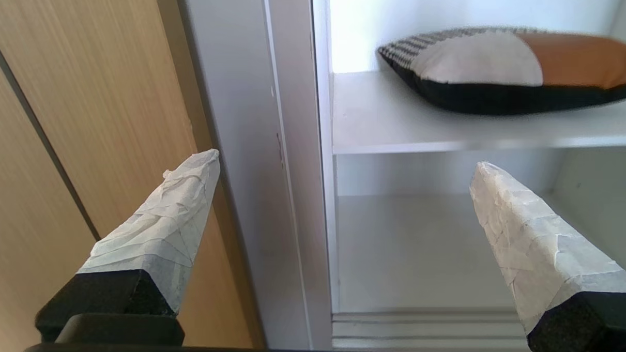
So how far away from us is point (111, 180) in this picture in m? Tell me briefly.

Somewhere near 0.351 m.

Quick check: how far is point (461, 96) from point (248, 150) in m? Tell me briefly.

Roughly 0.370 m.

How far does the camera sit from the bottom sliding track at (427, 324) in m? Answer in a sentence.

I'd say 0.710 m.

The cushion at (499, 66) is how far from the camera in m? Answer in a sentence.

I'd say 0.554 m.

